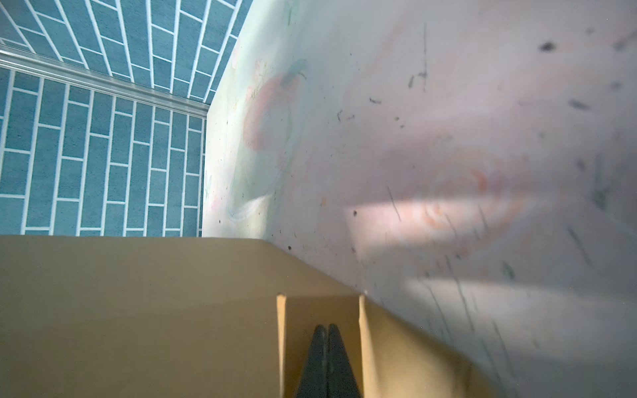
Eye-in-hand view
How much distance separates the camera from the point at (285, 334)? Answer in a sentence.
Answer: The camera is 99 mm from the point at (285, 334).
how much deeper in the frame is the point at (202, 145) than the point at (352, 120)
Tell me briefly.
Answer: Approximately 558 mm.
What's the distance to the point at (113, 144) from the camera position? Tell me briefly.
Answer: Estimated at 577 mm.
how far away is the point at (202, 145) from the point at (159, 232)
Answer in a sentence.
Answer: I'd say 268 mm.
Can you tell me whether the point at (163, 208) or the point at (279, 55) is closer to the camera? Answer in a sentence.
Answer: The point at (279, 55) sits closer.
